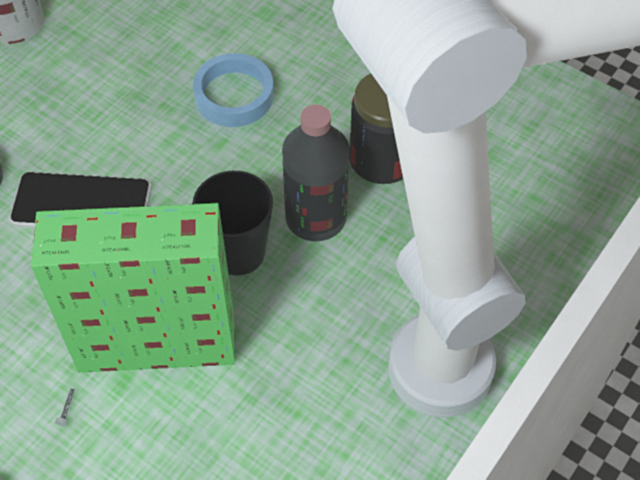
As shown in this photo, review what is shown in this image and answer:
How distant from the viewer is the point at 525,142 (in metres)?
1.24

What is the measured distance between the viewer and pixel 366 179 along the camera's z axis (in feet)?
3.95

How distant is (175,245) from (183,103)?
402mm

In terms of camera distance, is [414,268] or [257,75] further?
[257,75]

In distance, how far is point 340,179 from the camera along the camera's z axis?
1088 mm

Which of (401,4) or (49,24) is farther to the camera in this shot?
(49,24)

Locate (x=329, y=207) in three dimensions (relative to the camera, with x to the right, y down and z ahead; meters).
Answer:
(0.010, -0.035, 1.117)

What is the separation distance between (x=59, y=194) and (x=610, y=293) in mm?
669

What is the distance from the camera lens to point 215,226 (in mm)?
923

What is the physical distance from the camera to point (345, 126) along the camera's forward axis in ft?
4.12

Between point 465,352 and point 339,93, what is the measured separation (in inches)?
16.81

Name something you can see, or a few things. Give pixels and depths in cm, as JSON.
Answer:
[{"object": "box", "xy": [137, 286], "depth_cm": 94.1}, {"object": "bottle", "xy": [315, 176], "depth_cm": 106.4}]

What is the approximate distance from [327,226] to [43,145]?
1.183 ft

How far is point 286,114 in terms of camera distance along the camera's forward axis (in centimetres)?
126.5

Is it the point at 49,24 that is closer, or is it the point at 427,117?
the point at 427,117

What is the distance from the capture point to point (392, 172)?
118.5 centimetres

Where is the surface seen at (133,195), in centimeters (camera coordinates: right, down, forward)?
(-21.1, -5.0, 119.1)

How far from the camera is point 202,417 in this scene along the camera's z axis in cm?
105.5
